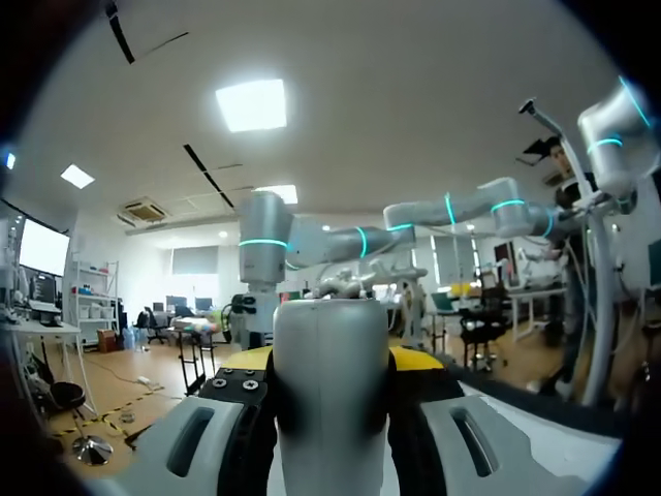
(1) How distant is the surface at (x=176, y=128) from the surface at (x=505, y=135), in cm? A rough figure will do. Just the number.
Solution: 378
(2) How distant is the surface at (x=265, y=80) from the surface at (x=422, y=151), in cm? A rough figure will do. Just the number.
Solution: 202
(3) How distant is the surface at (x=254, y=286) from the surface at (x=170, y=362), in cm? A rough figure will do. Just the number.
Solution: 367
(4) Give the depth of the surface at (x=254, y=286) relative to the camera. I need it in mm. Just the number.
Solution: 398
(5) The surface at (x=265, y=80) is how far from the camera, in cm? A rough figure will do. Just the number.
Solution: 124
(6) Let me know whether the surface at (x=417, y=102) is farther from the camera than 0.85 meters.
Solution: Yep.
